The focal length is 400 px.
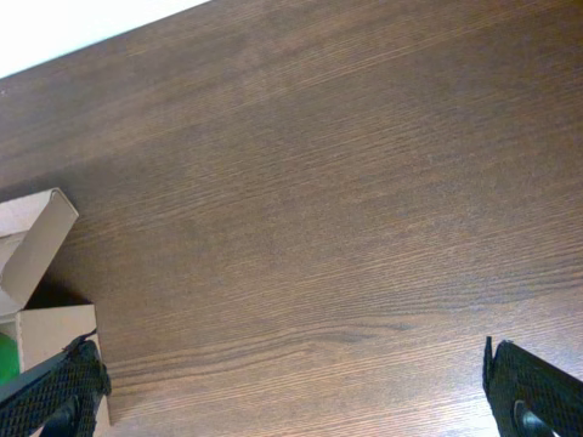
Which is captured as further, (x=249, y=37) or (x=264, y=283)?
(x=249, y=37)

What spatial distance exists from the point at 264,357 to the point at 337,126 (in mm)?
255

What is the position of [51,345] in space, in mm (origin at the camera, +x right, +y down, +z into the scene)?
(-227, 120, 374)

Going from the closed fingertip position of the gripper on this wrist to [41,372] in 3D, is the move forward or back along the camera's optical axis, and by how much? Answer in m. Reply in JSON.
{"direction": "back", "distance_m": 0.020}

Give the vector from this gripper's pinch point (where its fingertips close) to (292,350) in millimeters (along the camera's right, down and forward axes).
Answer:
(-1, 99, 306)

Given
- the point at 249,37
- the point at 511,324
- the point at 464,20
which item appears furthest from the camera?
the point at 249,37

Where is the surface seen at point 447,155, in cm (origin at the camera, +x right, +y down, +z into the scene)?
(16.1, -6.4, 40.1)

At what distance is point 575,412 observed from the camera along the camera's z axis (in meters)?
0.07

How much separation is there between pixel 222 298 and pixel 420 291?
204mm

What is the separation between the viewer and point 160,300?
43.3 cm

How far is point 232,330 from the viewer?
41.4 centimetres

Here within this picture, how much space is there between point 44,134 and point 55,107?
36 millimetres

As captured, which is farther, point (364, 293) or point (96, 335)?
point (96, 335)

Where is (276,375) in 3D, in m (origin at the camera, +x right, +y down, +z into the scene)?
(-0.015, 0.160, 0.400)

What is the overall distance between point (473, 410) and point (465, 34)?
15.02 inches

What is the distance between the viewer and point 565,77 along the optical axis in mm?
392

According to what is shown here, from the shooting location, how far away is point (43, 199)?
0.44 meters

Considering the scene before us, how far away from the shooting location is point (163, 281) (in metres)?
0.44

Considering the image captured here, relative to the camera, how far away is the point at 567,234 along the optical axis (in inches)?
14.60

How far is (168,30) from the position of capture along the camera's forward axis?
481 mm

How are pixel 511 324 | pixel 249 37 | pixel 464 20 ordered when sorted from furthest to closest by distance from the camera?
pixel 249 37 > pixel 464 20 > pixel 511 324

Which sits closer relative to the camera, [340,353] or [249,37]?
[340,353]

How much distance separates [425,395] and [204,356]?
0.23m

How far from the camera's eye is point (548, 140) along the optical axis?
386mm

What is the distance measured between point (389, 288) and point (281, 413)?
0.17 m

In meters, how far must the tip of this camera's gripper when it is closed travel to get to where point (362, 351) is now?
0.32

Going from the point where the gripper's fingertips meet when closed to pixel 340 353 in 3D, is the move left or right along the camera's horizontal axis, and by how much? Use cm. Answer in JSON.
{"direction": "right", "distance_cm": 4.8}
